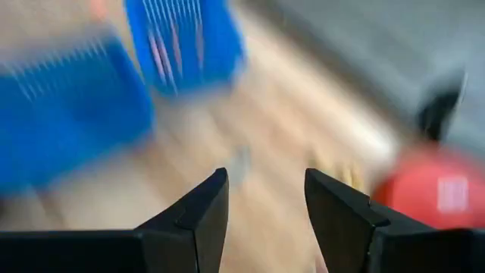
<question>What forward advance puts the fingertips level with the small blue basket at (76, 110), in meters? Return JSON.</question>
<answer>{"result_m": 0.168}</answer>
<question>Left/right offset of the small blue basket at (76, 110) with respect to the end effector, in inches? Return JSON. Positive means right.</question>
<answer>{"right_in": -7.9}</answer>
